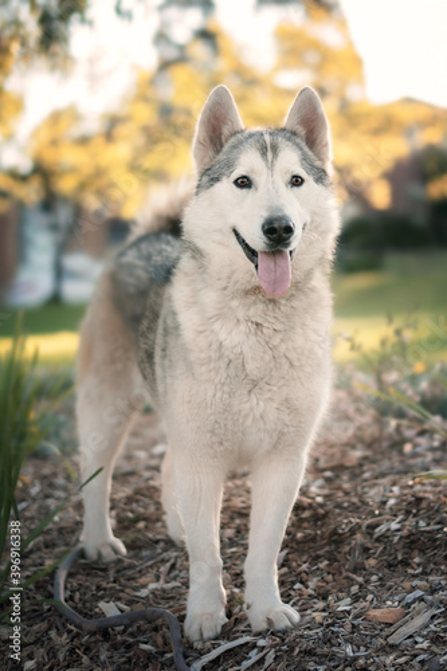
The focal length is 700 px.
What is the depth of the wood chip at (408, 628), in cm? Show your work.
Opposite edges: (389, 643), (435, 610)
True span ≈ 20.7 cm
Span in pixels = sqrt((435 - 389)^2 + (643 - 610)^2) = 57 px
Distance = focal length * true span / span in pixels = 700 * 20.7 / 57 = 254.2 cm
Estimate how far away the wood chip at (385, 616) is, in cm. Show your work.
Opposite edges: (365, 615), (405, 615)
True span ≈ 15.1 cm
Span in pixels = 405 - 365 = 40 px
Distance = focal length * true span / span in pixels = 700 * 15.1 / 40 = 264.2 cm
